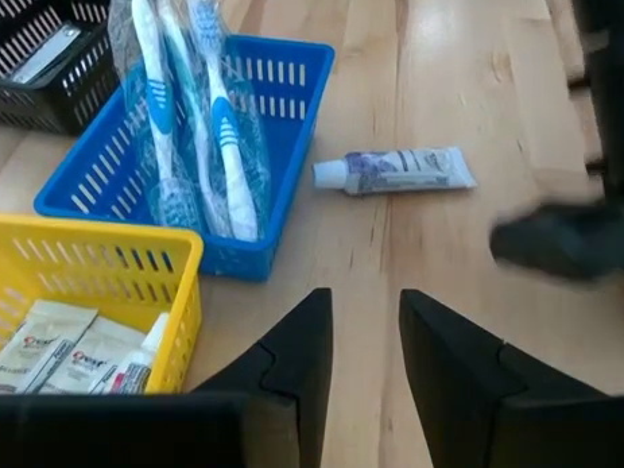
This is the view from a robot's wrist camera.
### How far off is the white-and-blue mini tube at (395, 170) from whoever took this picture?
approx. 258 millimetres

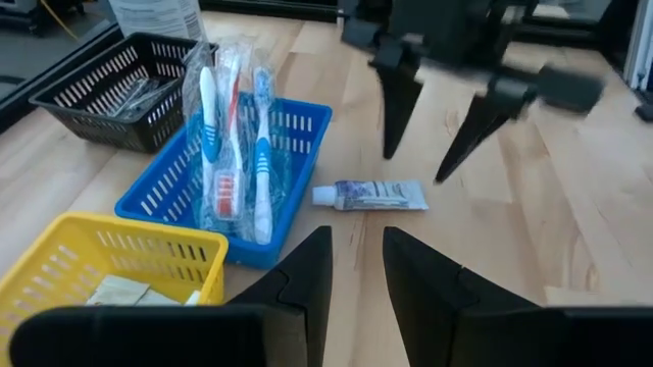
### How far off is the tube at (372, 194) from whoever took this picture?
approx. 280 millimetres

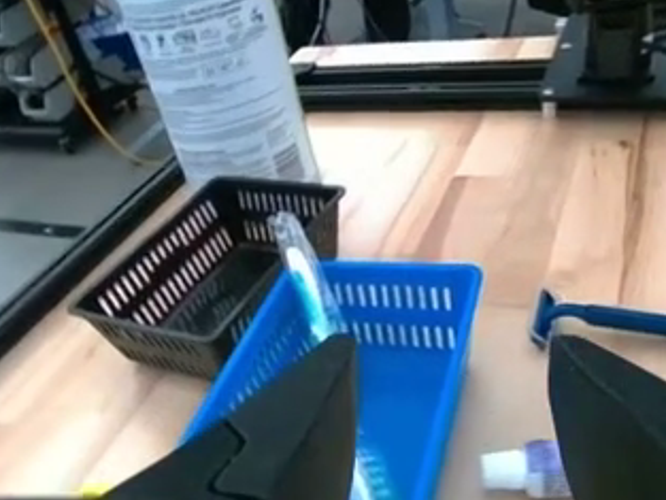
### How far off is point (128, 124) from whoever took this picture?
approx. 3295 millimetres

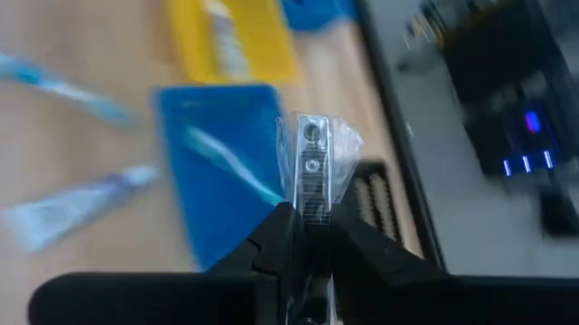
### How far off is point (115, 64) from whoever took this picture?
approx. 277 millimetres

